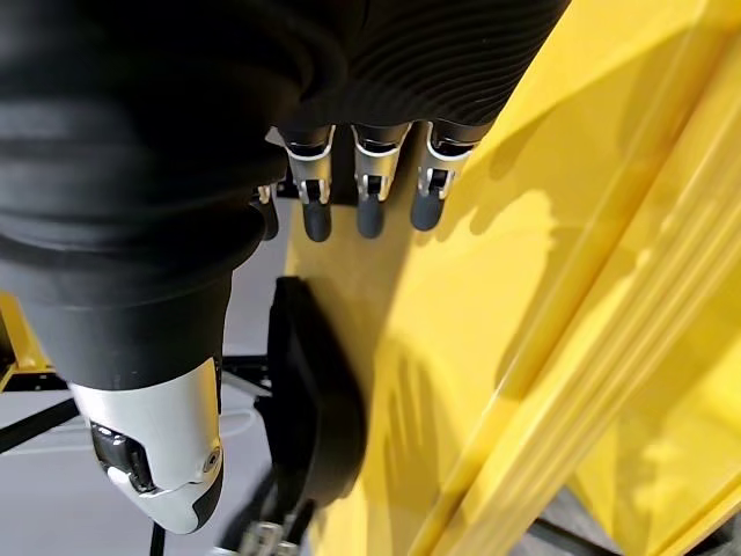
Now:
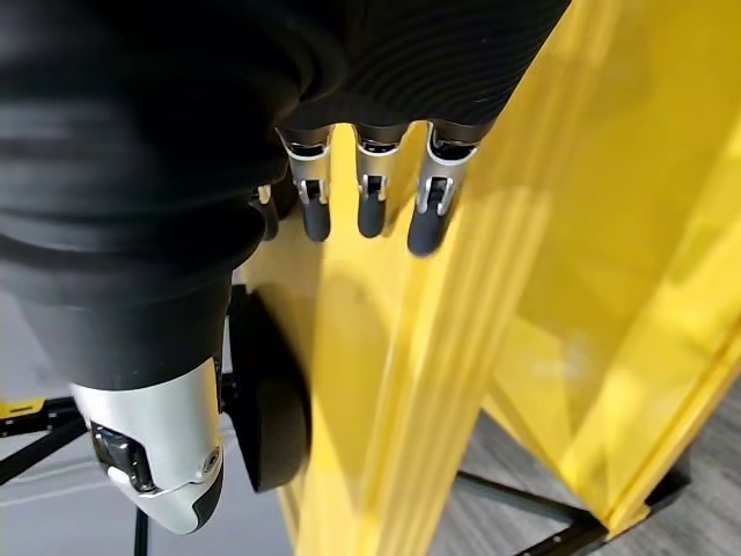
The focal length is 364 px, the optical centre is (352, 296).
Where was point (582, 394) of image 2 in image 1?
[636, 436]
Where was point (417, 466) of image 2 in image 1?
[499, 518]
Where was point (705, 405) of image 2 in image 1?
out of view
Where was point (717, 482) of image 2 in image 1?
out of view
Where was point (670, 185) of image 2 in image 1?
out of view
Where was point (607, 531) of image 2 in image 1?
out of view
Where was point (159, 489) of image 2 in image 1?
on the gripper
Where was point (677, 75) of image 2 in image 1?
out of view
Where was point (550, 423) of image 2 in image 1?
[592, 460]
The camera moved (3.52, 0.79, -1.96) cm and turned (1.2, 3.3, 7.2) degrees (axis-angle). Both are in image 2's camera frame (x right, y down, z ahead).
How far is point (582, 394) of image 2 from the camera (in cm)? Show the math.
In image 1: (636, 436)
Lens distortion: small
Without the rotation = (636, 436) rotated by (-1.2, -3.3, -7.2) degrees = (620, 404)
Shift in x = 620 - 582 = 38 px
Pixels from centre = 620 - 352 = 268 px
Depth = (focal length × move right - pixels from centre × move ahead) / shift = (364 × 3.52 - 268 × (-1.96)) / 38 = (1281.28 - (-525.28)) / 38 = 1806.56 / 38 = 47.5 cm
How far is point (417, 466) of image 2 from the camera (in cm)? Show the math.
In image 1: (499, 518)
Lens distortion: small
Without the rotation = (499, 518) rotated by (-1.2, -3.3, -7.2) degrees = (503, 504)
Shift in x = 503 - 417 = 86 px
Pixels from centre = 503 - 352 = 151 px
Depth = (focal length × move right - pixels from centre × move ahead) / shift = (364 × 3.52 - 151 × (-1.96)) / 86 = (1281.28 - (-295.96)) / 86 = 1577.24 / 86 = 18.3 cm
